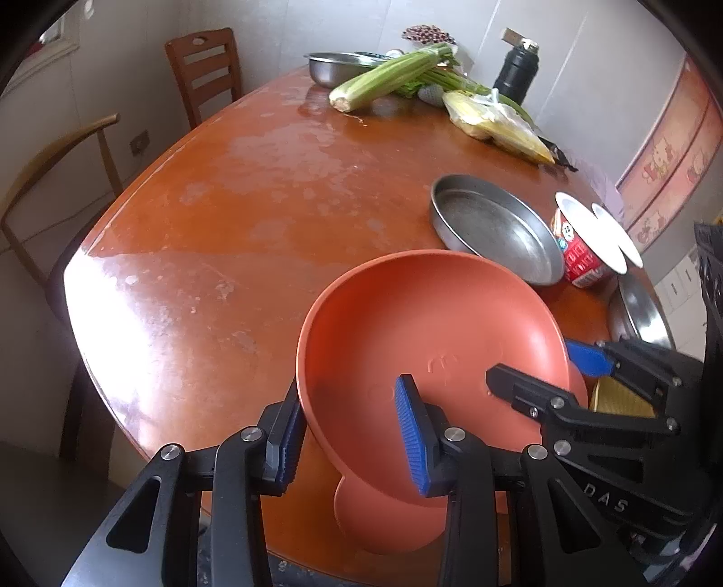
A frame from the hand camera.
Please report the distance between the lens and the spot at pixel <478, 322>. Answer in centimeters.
16.0

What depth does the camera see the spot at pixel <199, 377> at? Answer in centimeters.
12.1

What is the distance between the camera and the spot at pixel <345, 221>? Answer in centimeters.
19.8

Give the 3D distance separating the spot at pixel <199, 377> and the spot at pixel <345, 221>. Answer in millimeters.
143

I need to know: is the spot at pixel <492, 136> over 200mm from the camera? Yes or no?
Yes.

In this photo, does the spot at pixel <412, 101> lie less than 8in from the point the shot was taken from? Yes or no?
No.

